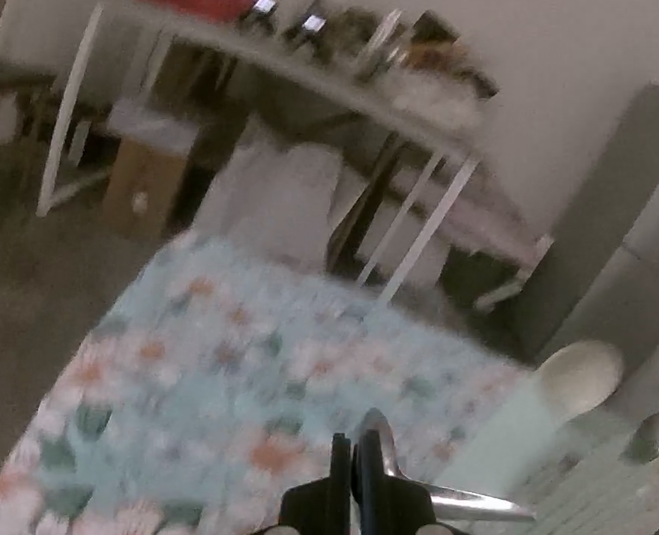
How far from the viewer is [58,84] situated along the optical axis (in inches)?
66.59

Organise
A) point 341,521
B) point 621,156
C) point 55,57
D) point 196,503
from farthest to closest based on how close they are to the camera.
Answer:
point 621,156 → point 55,57 → point 196,503 → point 341,521

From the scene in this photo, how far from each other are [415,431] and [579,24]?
8.195ft

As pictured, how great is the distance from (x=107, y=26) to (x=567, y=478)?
2310 millimetres

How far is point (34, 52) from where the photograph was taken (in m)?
1.43

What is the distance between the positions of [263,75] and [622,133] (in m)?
1.88

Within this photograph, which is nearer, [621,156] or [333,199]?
[333,199]

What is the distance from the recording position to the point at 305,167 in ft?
5.36

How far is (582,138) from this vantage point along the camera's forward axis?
7.235ft

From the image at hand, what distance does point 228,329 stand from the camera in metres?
0.39

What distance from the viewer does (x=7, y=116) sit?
1.49m

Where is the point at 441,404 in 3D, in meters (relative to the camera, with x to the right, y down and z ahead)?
(0.109, 0.132, 0.423)

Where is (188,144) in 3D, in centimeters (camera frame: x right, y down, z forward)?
(-42.5, -38.1, 132.7)

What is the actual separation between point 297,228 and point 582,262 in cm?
137.2

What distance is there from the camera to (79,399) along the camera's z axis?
0.26 m

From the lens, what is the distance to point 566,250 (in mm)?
2180

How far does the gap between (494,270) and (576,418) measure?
2128 mm

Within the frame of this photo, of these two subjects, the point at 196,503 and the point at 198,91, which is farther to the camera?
the point at 198,91

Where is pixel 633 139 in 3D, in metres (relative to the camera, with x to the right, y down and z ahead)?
(1.553, -0.731, 1.965)

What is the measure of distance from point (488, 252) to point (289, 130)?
1.09 meters

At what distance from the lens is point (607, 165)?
211.2cm

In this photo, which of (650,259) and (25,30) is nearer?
(25,30)

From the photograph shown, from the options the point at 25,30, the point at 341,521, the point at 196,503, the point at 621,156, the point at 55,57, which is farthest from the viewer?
the point at 621,156
